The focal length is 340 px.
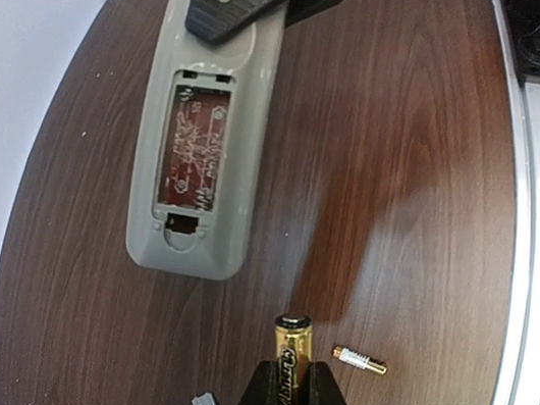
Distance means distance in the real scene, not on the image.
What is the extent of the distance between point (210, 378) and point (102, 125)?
365 mm

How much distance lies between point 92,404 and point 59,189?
30.0 cm

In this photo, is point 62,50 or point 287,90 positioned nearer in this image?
point 287,90

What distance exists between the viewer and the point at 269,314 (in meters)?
0.28

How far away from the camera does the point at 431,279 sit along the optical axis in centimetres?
24.4

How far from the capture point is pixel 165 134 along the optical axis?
0.390 feet

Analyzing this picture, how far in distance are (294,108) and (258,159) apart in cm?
22.4

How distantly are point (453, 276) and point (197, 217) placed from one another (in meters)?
0.21

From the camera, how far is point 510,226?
0.23 m

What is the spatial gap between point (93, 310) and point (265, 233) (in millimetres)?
232

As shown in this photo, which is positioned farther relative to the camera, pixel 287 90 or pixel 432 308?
pixel 287 90

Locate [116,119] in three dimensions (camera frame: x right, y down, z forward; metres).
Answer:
(-0.214, -0.114, 0.436)

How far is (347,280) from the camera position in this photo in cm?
26.8

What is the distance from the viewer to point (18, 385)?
14.78 inches

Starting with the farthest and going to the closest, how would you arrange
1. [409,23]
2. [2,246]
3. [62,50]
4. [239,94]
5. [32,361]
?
[62,50] → [2,246] → [32,361] → [409,23] → [239,94]

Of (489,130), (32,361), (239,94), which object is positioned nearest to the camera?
(239,94)

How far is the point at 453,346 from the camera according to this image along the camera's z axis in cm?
22.2

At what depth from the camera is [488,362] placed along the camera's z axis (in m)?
0.21

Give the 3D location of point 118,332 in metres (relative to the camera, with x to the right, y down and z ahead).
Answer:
(-0.166, 0.140, 0.332)

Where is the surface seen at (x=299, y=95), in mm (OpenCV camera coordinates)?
(29, -110, 339)

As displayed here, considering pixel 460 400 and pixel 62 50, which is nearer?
pixel 460 400

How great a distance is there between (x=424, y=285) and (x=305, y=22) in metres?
0.32

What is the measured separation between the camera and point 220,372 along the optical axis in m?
0.28
